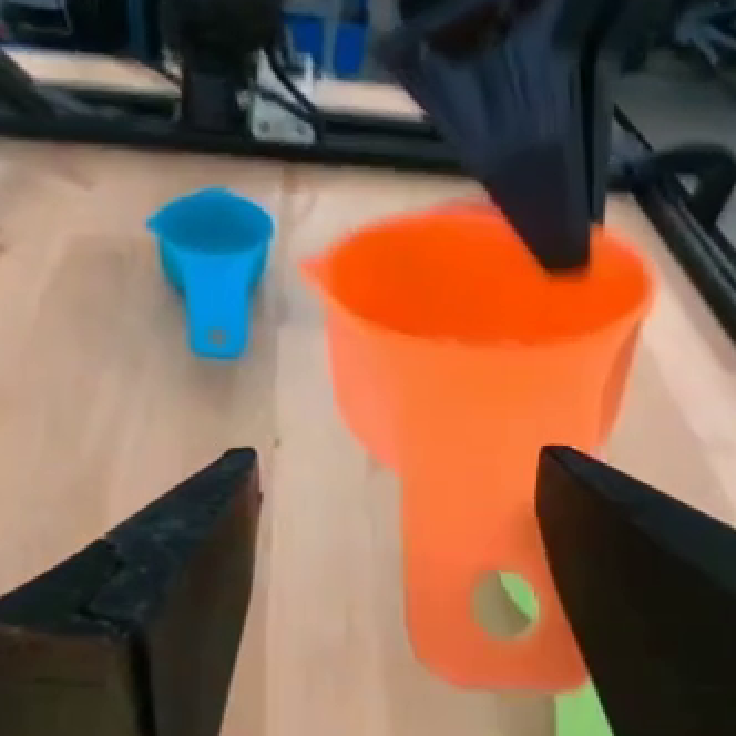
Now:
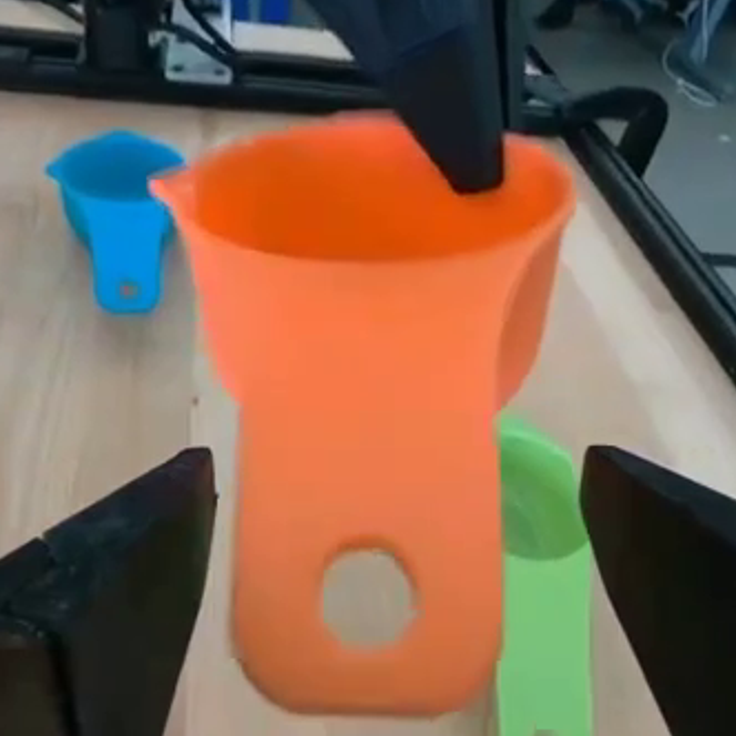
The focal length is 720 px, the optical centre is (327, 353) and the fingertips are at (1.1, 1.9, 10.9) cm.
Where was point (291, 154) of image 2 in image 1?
[404, 239]
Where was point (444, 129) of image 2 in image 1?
[540, 225]
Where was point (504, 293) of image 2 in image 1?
[601, 375]
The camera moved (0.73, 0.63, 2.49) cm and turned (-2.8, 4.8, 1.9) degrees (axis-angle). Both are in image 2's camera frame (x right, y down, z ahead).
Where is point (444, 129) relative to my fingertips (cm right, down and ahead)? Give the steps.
In image 1: (540, 225)
Lens distortion: small
Corrected for the turn = (540, 225) rotated by (2.8, -4.8, -1.9) degrees = (473, 185)
Disparity in y = 185 − 129 = 56 px
Pixels from centre = 185 − 353 = -168 px
Depth = (focal length × move down − pixels from centre × move ahead) / disparity = (720 × 0.63 − (-168) × 2.49) / 56 = (453.6 − (-418.32)) / 56 = 871.92 / 56 = 15.6 cm
Right of the camera = (x − centre x) × depth / focal length = (444 − 327) × 15.6 / 720 = 2.5 cm
Down from the camera = (y − centre y) × depth / focal length = (129 − 353) × 15.6 / 720 = -4.9 cm
From the fingertips = (right, down, depth) − fingertips = (2.5, -4.9, 15.6) − (1.1, 1.9, 10.9) = (1.4, -6.8, 4.7) cm
Between the fingers? no
